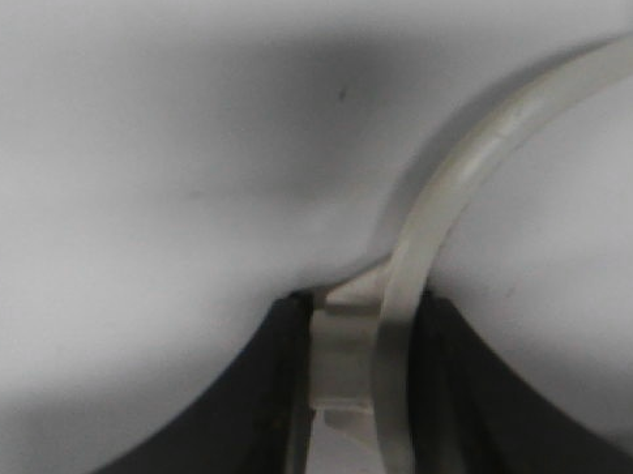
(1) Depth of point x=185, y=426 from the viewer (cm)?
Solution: 8.0
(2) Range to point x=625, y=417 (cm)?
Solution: 13.5
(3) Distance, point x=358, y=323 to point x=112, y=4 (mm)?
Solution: 72
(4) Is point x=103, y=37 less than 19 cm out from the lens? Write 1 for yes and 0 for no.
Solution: 1
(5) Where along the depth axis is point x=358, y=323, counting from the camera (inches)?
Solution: 4.7
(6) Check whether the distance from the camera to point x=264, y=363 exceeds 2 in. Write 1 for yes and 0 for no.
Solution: 1
